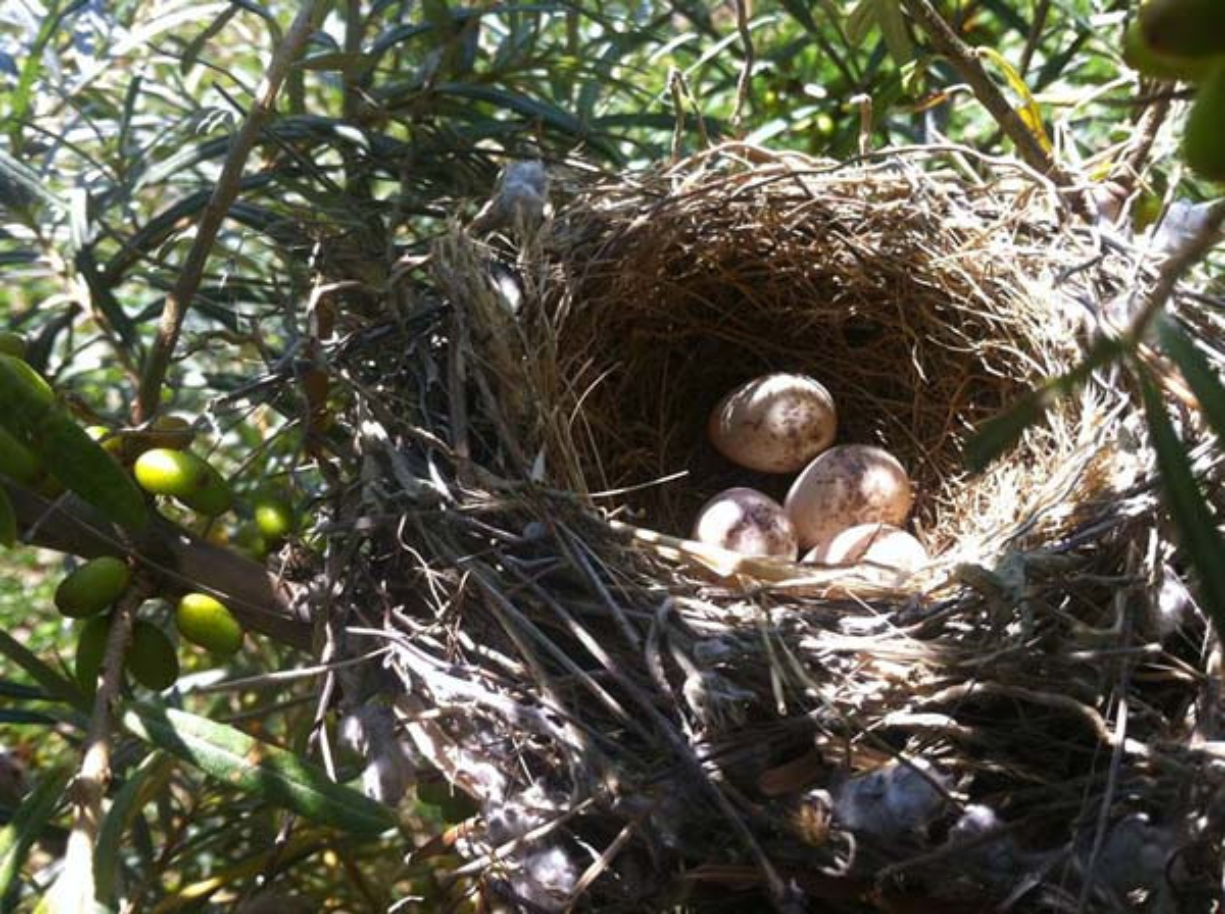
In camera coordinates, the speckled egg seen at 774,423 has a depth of seventeen inches.
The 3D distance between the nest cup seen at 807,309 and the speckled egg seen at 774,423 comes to one inch.
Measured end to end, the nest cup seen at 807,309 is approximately four inches.
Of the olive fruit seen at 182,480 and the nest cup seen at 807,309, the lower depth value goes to the olive fruit.
